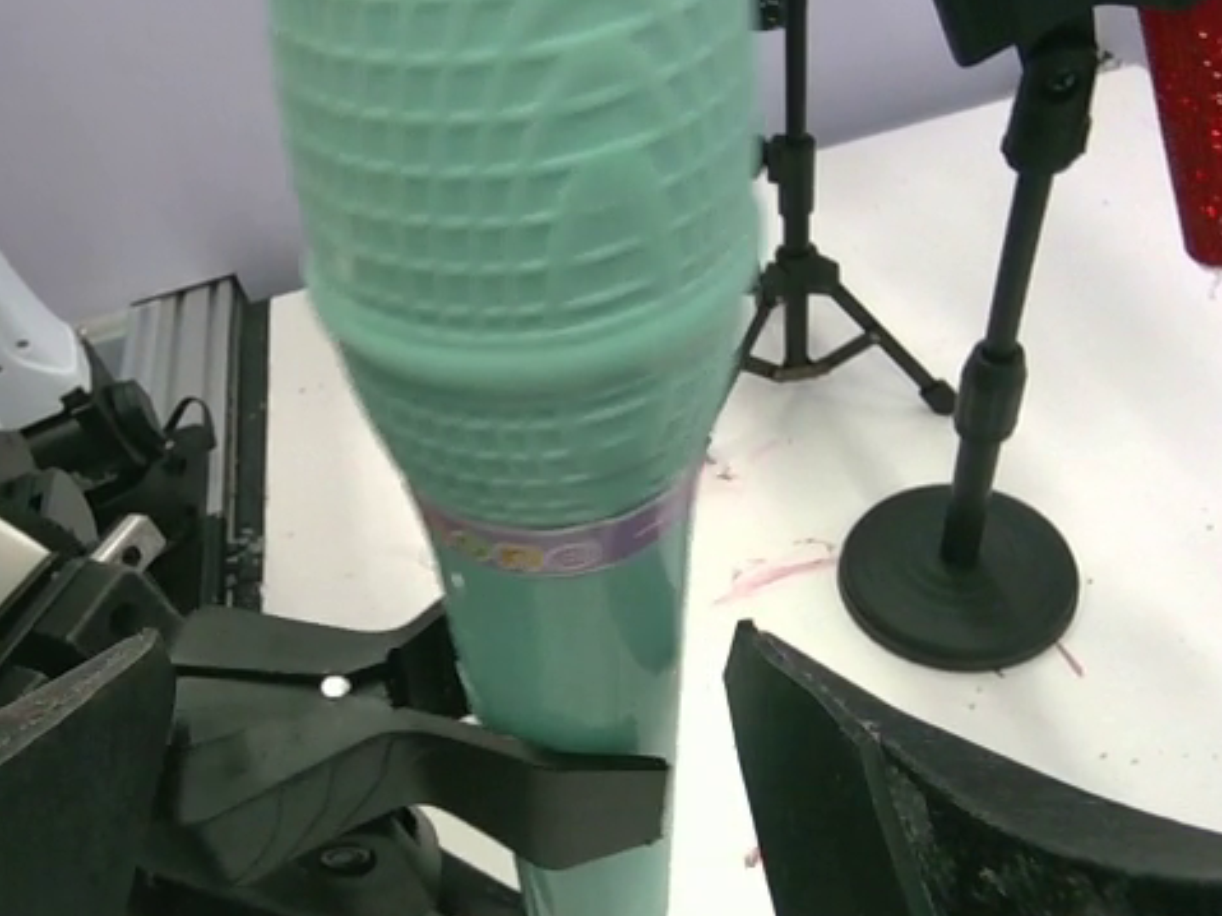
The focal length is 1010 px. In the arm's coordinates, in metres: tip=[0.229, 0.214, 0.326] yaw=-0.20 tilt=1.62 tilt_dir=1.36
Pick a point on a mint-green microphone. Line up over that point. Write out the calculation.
Mint-green microphone: pixel (519, 85)
Spot straight below the gripper: (448, 658)
Error right in the picture ~ 0.026 m
Error up in the picture ~ -0.007 m (as if seen from straight overhead; perspective puts the point's pixel above the landing spot)
Picture right, in the arm's axes = (cos(yaw), sin(yaw)) = (cos(-0.20), sin(-0.20)) = (0.980, -0.199)
Picture up, in the arm's axes = (-sin(yaw), cos(yaw)) = (0.199, 0.980)
Move = error right * picture right + error up * picture up = 0.026 * (0.980, -0.199) + (-0.007) * (0.199, 0.980) = (0.024, -0.012) m
Goal = tip + move = (0.229, 0.214) + (0.024, -0.012) = (0.253, 0.202) m
Distance to move = sqrt(0.024**2 + (-0.012)**2) = 0.027 m
Lined up before the move (within 0.02 m)? 0.027 >= 0.02, so no
